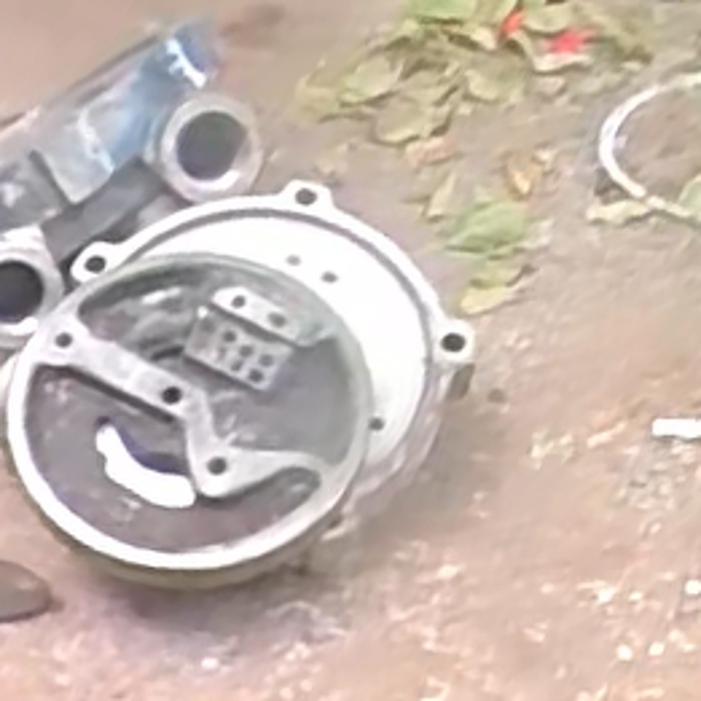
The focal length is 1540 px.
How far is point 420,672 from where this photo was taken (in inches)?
24.85

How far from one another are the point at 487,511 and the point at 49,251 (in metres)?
0.239

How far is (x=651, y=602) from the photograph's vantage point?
651 millimetres

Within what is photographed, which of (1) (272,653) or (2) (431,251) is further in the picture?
(2) (431,251)

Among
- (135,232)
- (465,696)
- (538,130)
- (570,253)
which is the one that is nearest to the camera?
(465,696)

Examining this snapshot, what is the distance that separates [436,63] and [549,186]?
134mm

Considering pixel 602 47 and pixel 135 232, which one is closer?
pixel 135 232

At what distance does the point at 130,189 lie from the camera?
0.716 metres

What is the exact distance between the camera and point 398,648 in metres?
0.641

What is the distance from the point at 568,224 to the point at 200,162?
221 mm

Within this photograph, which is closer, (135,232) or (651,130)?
(135,232)

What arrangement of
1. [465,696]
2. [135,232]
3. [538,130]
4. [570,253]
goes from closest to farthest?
[465,696] < [135,232] < [570,253] < [538,130]

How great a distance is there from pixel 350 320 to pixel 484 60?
0.312 metres

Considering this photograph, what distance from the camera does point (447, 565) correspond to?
67.3 centimetres

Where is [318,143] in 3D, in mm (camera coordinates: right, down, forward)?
(-20, -120, 924)

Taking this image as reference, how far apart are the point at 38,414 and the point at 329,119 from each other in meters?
0.358

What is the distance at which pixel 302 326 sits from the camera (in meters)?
0.663

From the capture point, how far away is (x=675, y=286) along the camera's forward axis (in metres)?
0.789

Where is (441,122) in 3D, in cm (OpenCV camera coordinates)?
(5.2, -13.1, 92.4)

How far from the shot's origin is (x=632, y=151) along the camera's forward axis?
875 millimetres

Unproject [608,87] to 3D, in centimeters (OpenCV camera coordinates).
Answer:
(14.6, -14.9, 92.5)

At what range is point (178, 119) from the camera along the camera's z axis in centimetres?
72.9

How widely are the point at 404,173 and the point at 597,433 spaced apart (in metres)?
0.230
